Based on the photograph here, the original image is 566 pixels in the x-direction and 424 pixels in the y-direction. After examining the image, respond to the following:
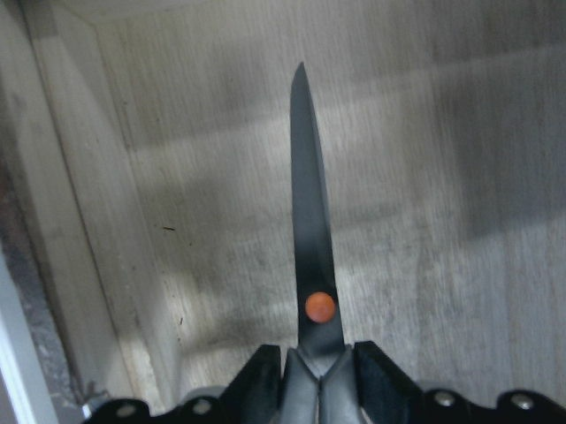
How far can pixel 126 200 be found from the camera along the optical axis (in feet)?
0.55

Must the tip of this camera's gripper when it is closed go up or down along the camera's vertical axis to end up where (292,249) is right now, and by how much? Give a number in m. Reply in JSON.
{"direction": "up", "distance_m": 0.041}

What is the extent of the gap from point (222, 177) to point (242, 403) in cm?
9.9

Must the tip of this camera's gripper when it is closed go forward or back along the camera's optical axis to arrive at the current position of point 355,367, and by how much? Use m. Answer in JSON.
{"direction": "back", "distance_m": 0.027}

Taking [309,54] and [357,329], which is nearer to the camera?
[309,54]

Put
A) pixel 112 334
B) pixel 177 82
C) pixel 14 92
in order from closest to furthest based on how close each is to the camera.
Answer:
1. pixel 14 92
2. pixel 112 334
3. pixel 177 82

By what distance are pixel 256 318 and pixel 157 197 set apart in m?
0.07

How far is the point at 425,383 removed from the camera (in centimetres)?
20.2

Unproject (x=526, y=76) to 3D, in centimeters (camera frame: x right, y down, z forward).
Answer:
(10.6, -6.0, 17.9)

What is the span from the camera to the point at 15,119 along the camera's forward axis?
120mm

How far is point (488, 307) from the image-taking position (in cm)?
19.7

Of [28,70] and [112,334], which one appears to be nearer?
[28,70]

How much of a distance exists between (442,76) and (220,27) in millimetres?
97

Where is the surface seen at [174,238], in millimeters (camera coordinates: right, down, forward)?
(-49, 11, 186)

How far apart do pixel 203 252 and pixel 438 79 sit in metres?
0.13

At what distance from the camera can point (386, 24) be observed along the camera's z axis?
17.3cm

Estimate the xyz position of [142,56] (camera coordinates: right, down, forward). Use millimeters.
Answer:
(-59, -66, 172)

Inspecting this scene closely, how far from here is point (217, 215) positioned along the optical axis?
184 millimetres

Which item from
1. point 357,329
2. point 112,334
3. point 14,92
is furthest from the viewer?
point 357,329

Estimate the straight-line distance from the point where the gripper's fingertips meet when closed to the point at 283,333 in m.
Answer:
0.04

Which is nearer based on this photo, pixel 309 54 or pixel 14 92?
pixel 14 92

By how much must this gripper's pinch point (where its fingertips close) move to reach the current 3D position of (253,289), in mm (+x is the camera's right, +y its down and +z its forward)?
(-27, -23, 30)

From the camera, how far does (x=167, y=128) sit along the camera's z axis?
17.7cm

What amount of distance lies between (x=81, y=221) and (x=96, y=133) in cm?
3.3

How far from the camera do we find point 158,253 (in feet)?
0.61

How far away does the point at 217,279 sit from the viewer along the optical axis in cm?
18.9

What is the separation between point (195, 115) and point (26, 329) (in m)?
0.11
